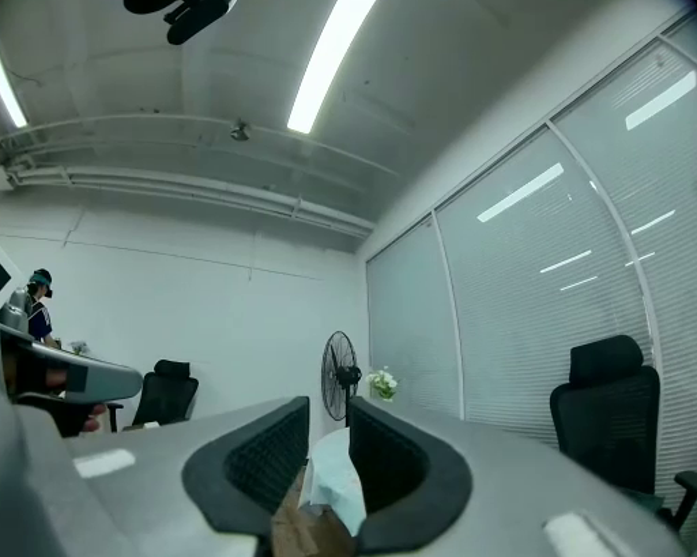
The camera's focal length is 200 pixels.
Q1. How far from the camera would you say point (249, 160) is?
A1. 2503 millimetres

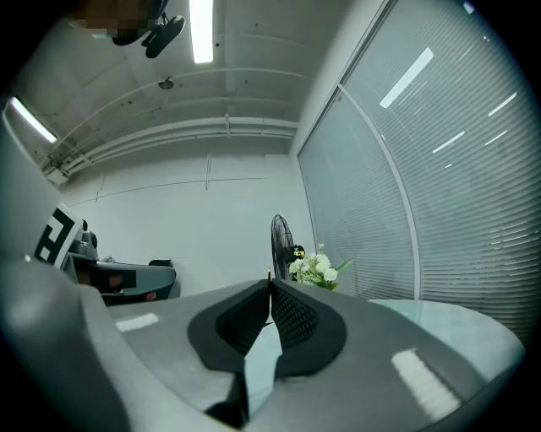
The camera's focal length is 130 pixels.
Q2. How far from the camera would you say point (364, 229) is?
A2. 811 millimetres

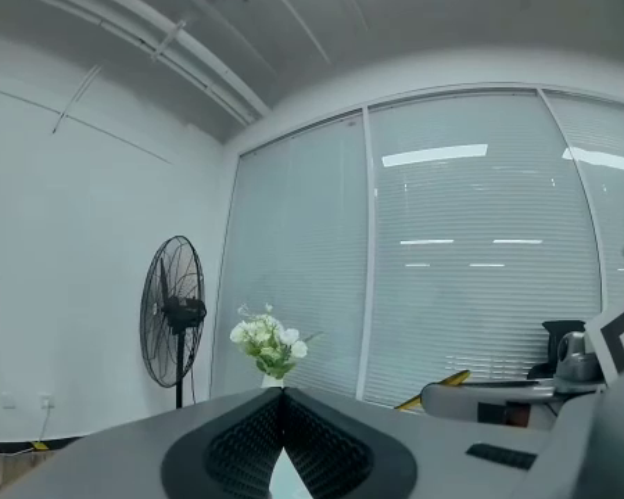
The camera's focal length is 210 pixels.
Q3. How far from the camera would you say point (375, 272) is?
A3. 979 millimetres

